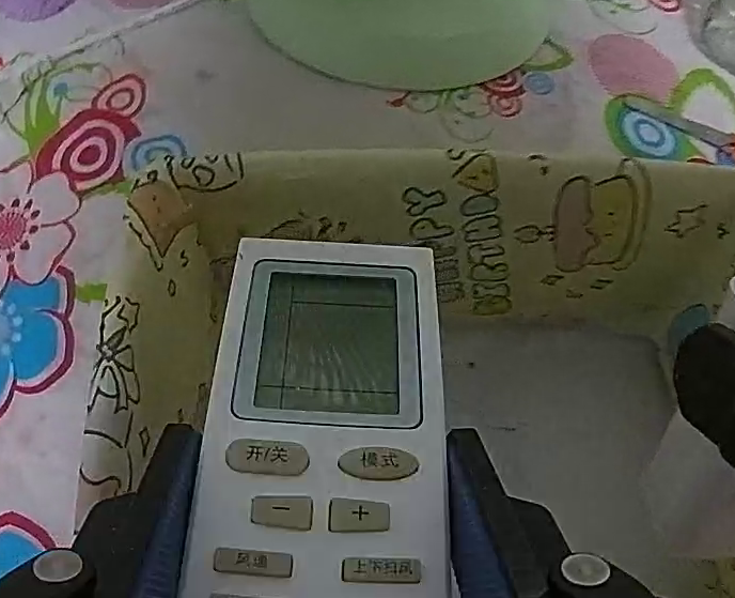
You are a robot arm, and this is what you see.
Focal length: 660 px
### The yellow patterned fabric box located at x=521, y=210 vs the spot at pixel x=113, y=411: is the first one nearer the camera?
A) No
B) Yes
A)

### Give me the depth of the white remote control located at x=324, y=552.
A) 5 cm
B) 10 cm
C) 21 cm
D) 2 cm
B)

### What is the distance between the camera and the spot at pixel x=218, y=370?
A) 25 cm
B) 50 cm
C) 12 cm
C)

### How far do you reckon the white remote control located at x=324, y=552 is from the yellow patterned fabric box located at x=521, y=210?
A) 117 cm
B) 54 cm
C) 12 cm
D) 25 cm
C)

### The spot at pixel x=400, y=414 and the spot at pixel x=579, y=185: how much farther off is the second one?
A) 6 cm
B) 11 cm
A)

### camera to the spot at pixel x=286, y=309 distance pls
A) 13 cm
B) 7 cm
C) 52 cm
D) 26 cm
A)

### the camera and the spot at pixel x=596, y=362 more than 49 cm apart?
A) No
B) Yes
A)

### How far away from the viewer does the spot at pixel x=467, y=319 sit?
A) 23 cm
B) 14 cm
C) 9 cm
D) 36 cm
A)

